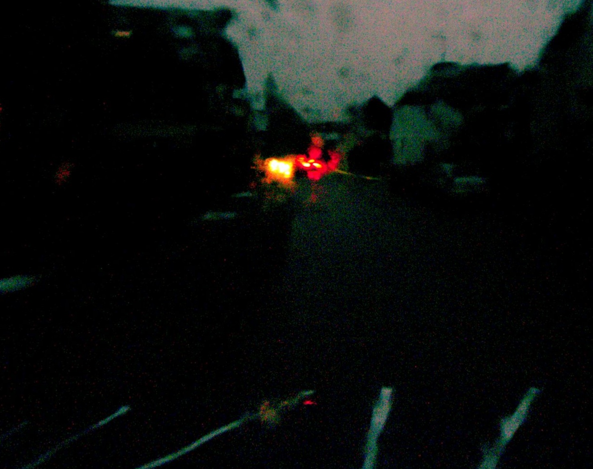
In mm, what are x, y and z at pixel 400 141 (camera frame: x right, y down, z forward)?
(8250, -7047, 31967)

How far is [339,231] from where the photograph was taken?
35.1 ft

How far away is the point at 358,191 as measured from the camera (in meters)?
22.9

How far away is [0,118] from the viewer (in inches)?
460

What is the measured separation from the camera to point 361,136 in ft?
195

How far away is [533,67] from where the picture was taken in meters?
12.7

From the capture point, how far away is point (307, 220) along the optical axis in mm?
13043

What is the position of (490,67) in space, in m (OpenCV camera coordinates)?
(15.04, -12.56, 29.70)

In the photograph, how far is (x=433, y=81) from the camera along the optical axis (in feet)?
101

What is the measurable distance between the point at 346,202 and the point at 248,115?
3381cm

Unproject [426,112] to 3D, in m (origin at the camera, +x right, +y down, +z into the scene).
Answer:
(9.79, -8.85, 29.86)

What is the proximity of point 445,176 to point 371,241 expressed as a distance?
4.91 meters

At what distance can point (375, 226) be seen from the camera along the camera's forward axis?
11020 millimetres

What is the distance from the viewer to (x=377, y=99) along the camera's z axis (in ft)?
191
